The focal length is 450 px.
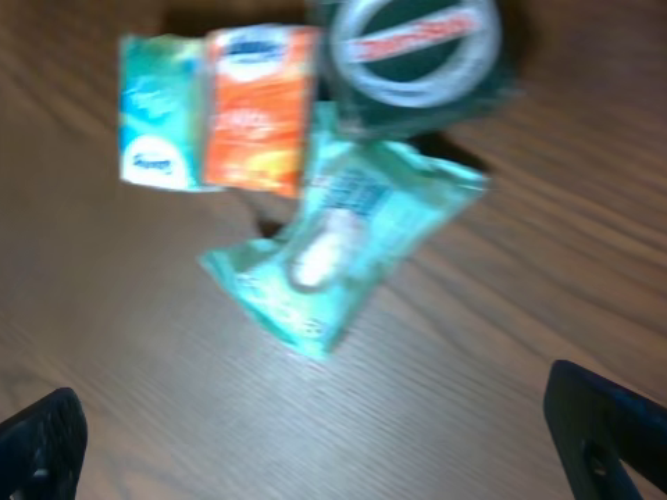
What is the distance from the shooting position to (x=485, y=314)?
0.221 m

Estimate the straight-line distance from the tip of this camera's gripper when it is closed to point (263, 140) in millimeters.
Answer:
135

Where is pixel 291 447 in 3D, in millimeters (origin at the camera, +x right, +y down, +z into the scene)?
(-26, 120, 272)

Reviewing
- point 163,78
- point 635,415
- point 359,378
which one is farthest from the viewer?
point 359,378

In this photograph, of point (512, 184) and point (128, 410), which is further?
point (128, 410)

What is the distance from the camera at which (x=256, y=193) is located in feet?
0.797

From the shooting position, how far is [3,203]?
304 millimetres

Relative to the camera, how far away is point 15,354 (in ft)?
1.095

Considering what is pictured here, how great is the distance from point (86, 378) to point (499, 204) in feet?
0.978

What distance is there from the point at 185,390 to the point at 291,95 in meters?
0.201

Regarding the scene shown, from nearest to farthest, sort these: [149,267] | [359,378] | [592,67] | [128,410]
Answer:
1. [592,67]
2. [359,378]
3. [149,267]
4. [128,410]

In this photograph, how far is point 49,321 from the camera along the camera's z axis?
31.4 cm

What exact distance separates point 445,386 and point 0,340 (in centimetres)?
33.6

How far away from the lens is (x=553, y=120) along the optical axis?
0.196 meters

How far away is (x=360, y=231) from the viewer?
194 mm

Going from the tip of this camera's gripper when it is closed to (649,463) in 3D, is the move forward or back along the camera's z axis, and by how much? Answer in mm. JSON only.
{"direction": "back", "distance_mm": 25}

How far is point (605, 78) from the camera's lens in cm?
18.7

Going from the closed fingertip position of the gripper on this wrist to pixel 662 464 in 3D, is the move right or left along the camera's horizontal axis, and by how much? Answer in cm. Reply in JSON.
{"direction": "right", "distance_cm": 5.4}

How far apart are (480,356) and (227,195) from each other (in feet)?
0.513

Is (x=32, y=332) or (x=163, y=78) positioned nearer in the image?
(x=163, y=78)

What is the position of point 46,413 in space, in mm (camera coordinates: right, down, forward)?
(-52, 30, 78)

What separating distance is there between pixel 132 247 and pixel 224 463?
6.01 inches

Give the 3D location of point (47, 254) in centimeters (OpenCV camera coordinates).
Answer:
(-20.1, 0.4, 30.1)

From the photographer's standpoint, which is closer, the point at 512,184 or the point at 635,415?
the point at 635,415

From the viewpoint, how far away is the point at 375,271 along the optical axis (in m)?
0.210

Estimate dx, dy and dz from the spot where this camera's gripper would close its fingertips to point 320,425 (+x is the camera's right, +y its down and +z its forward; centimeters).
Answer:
(-0.1, 6.8, 16.7)

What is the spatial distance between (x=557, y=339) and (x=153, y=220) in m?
0.227
